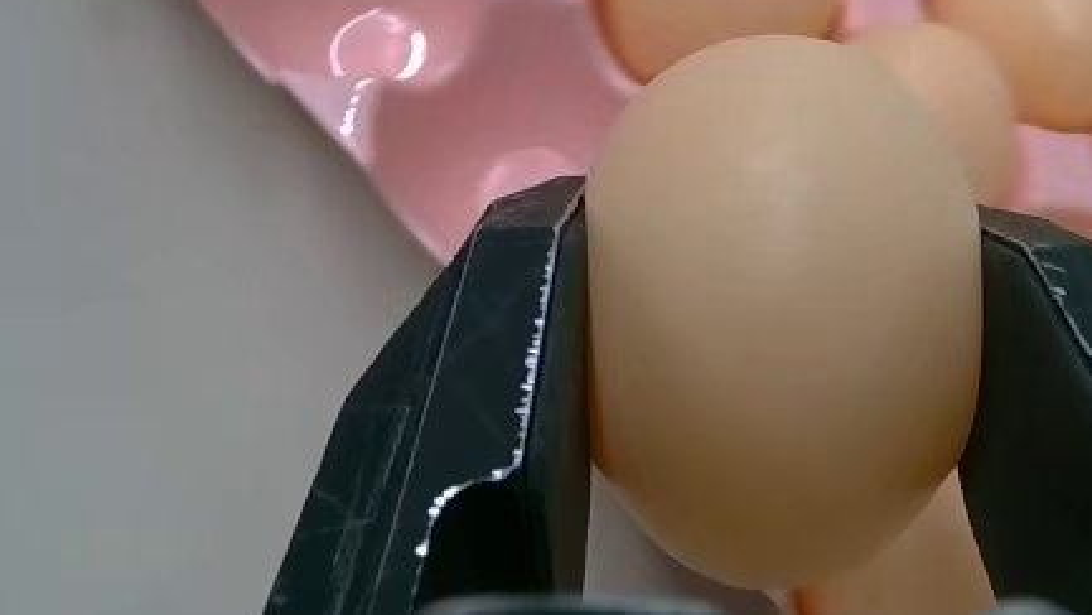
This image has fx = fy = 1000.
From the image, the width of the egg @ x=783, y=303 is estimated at 3.3 centimeters.
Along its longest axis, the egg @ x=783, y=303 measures 5.0 centimeters.
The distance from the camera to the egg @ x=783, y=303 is 7.9 centimeters.
